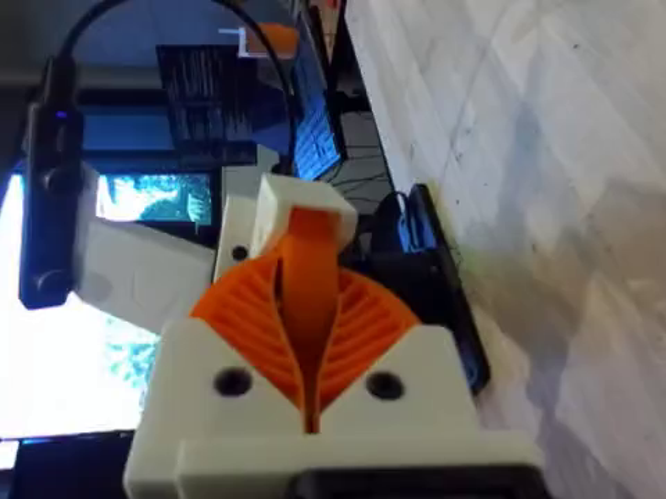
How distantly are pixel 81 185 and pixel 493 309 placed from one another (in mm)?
272

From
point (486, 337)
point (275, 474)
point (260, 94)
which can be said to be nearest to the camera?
point (275, 474)

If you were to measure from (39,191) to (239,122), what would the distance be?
0.974 meters

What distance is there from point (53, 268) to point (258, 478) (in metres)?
0.222

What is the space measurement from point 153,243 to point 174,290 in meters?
0.027

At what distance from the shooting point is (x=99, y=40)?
8.476ft

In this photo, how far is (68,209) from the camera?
0.245 meters

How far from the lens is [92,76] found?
279.9cm

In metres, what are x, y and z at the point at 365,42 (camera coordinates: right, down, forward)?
(0.043, -0.278, 0.680)

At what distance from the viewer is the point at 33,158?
23.0 cm

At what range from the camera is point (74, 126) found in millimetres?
240

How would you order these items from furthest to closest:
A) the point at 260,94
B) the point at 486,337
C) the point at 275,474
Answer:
1. the point at 260,94
2. the point at 486,337
3. the point at 275,474

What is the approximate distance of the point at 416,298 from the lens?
40.5 centimetres

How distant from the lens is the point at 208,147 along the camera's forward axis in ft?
3.972

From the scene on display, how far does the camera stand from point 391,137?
573 mm

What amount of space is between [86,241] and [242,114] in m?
0.958

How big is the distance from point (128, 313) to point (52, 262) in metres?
0.045

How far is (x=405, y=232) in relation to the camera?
0.486 metres

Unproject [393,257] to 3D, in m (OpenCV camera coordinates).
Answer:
(0.049, 0.006, 0.423)

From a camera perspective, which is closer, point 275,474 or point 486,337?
point 275,474

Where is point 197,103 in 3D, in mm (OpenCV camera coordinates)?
(-309, -335, 1134)
